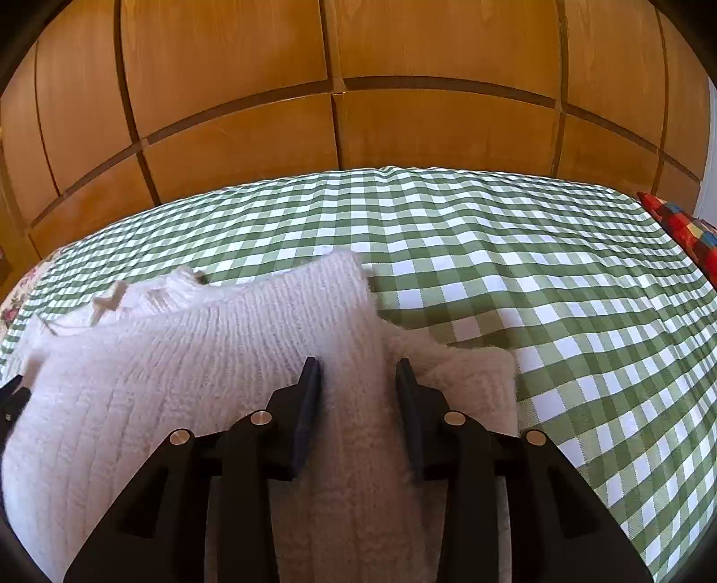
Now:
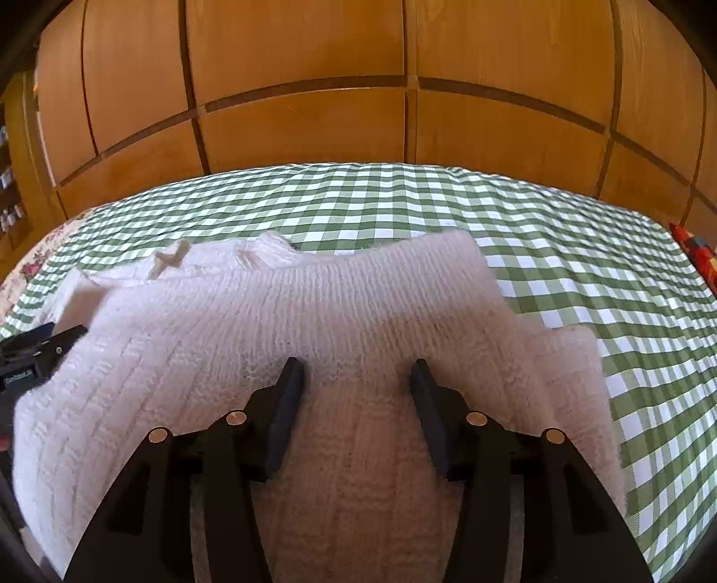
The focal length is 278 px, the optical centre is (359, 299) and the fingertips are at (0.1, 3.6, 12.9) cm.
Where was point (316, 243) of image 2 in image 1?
[224, 273]
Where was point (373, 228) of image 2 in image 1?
[279, 250]
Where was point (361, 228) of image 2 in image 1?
[268, 251]
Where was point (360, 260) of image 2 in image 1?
[249, 290]
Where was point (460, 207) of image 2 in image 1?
[381, 210]
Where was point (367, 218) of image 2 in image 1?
[277, 239]
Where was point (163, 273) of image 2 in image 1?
[103, 317]
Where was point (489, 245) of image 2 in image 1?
[401, 249]
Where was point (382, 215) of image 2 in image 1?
[292, 233]
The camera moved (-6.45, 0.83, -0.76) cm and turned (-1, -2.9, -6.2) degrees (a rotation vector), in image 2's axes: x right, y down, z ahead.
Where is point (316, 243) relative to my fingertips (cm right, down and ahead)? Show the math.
Match in image 1: (224, 273)
Lens distortion: too large to triangulate
Depth by eye ≈ 22.9 cm
Right of the camera = (x - centre x) * depth / focal length = (316 - 359) * 22.9 / 278 = -3.5 cm
Down from the camera = (y - centre y) * depth / focal length = (243 - 299) * 22.9 / 278 = -4.6 cm
Offset = (right, down, depth) - fingertips = (-3.5, -4.6, 22.9) - (0.1, 3.6, 12.9) = (-3.6, -8.2, 10.0) cm
Between the fingers? no
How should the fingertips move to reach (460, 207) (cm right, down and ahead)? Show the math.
Match in image 1: (381, 210)
Lens distortion: too large to triangulate
Depth by eye ≈ 27.0 cm
Right of the camera ≈ 10.8 cm
Down from the camera ≈ -9.7 cm
Offset = (right, down, depth) - fingertips = (10.8, -9.7, 27.0) - (0.1, 3.6, 12.9) = (10.7, -13.3, 14.1) cm
Between the fingers? no
